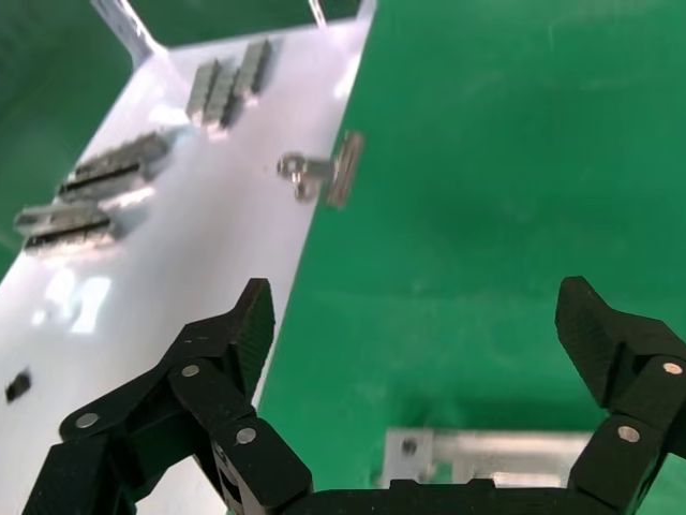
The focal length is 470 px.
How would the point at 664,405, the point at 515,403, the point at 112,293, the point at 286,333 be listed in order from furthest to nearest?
the point at 112,293
the point at 286,333
the point at 515,403
the point at 664,405

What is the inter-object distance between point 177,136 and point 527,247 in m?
0.502

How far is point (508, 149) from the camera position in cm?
33.3

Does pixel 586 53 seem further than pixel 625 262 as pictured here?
Yes

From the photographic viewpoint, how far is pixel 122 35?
736 mm

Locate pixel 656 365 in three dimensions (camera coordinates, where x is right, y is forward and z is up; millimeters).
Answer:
(72, 101, -25)

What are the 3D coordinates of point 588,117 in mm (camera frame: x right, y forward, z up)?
(179, 326, 102)

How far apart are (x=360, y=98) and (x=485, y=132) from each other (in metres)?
0.121

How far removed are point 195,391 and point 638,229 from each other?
0.897ft

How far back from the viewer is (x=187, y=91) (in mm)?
683

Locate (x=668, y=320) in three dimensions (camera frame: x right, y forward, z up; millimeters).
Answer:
(177, 238, -34)

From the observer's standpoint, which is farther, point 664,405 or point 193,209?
point 193,209

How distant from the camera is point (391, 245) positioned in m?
0.320

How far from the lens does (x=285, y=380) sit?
0.951 feet

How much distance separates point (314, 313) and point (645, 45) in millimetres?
328

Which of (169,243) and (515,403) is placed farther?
(169,243)

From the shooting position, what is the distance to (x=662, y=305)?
0.798 ft

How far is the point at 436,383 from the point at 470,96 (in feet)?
0.784

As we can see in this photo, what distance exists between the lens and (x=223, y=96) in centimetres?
62.9

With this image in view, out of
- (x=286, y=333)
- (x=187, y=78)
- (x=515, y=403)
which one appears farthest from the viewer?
(x=187, y=78)

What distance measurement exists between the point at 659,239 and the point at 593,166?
6.8 cm

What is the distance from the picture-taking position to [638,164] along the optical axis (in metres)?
0.293

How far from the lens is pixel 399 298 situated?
0.970 ft
